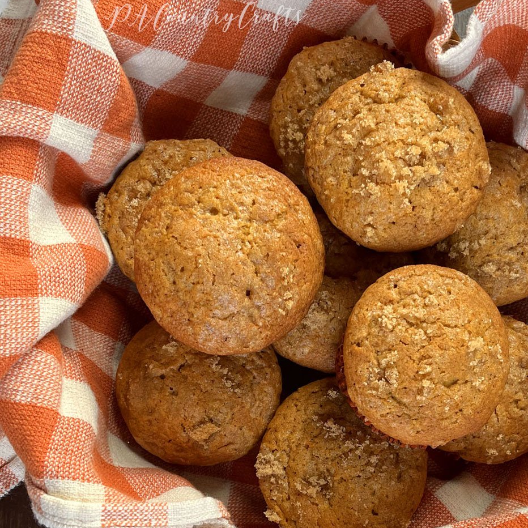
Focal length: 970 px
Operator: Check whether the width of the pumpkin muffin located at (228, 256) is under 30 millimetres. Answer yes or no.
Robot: No
